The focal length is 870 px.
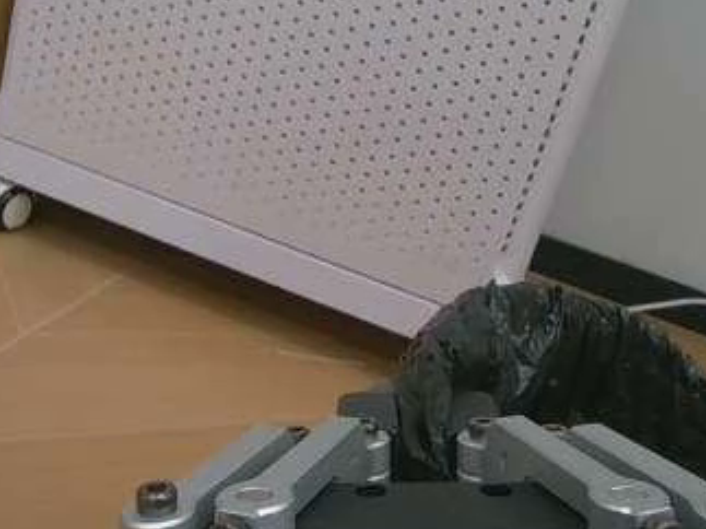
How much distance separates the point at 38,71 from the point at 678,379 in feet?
2.440

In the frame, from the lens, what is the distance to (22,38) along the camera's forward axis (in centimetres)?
84.1

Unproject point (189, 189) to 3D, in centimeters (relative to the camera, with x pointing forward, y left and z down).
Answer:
(84.2, 15.9, -7.4)

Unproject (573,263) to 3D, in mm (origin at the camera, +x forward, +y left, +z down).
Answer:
(1256, -323, -2)

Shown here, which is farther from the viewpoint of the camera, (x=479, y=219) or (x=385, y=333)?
(x=385, y=333)

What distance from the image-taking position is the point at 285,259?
2.734 ft

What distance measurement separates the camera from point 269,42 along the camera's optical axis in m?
0.774

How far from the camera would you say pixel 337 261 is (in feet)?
2.695

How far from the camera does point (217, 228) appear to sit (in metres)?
0.843

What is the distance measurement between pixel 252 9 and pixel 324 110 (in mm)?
112

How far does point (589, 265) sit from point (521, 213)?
0.522 meters

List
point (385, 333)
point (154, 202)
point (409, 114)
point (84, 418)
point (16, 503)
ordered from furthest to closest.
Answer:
point (385, 333), point (154, 202), point (409, 114), point (84, 418), point (16, 503)

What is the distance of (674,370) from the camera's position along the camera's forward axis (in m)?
0.275

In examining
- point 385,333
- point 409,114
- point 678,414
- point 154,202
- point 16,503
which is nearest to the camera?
point 678,414

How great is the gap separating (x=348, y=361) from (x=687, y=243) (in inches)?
23.52

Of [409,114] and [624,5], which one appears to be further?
[409,114]

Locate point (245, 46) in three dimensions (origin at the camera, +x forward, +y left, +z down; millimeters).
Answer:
(782, 98, -200)

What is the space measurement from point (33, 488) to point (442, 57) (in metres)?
0.464

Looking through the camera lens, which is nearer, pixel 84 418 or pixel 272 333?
pixel 84 418

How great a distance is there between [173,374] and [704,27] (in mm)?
826

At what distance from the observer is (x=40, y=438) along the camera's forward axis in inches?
25.23

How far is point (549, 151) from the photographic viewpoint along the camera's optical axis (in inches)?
29.33

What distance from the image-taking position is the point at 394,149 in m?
0.773
